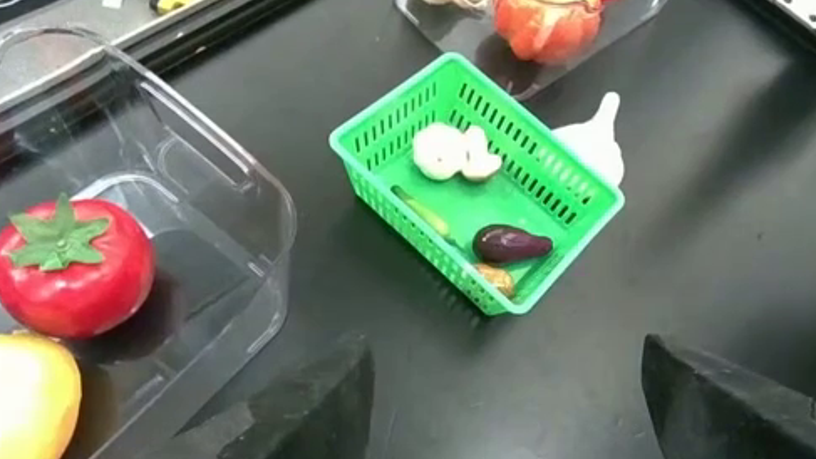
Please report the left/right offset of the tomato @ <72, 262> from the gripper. I'd say 19.2 cm left.
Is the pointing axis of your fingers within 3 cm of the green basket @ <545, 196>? No.
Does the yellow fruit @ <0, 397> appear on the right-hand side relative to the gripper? No.
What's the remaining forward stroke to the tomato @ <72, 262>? Approximately 13.8 cm.
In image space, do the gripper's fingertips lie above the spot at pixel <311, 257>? No.
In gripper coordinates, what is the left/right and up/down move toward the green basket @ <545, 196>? Go 4.7 cm right and 3.1 cm down.
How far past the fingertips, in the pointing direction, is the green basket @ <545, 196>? Still 27.6 cm.
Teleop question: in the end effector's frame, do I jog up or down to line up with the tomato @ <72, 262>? To aim directly at the tomato @ <72, 262>, the end effector must shift, in its own frame, down.
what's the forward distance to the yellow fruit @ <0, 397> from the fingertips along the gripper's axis Roughly 10.2 cm ahead of the tips.
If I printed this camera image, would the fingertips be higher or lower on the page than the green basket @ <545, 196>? The fingertips are lower in the camera image.
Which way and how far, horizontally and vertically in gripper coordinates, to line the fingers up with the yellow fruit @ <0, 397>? The gripper should go 21.1 cm left and 8.0 cm down.
